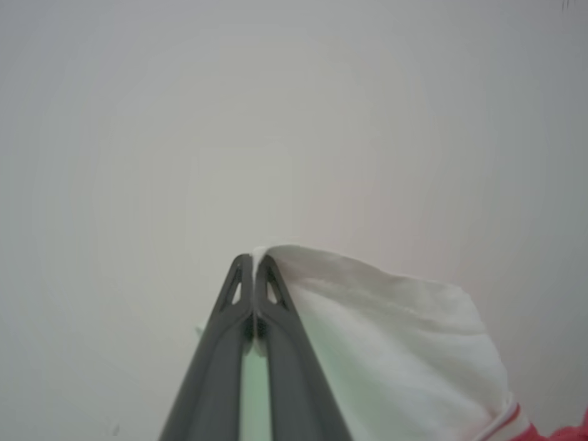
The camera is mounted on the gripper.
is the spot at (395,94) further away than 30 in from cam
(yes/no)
no
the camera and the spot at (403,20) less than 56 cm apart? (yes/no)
yes
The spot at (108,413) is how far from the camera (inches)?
Looks like 9.4 in.
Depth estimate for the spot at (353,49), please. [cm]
The depth is 38.0 cm.
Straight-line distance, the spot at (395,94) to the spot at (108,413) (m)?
Around 0.437 m, point to point.
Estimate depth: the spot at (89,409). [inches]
It's 9.2 in away.
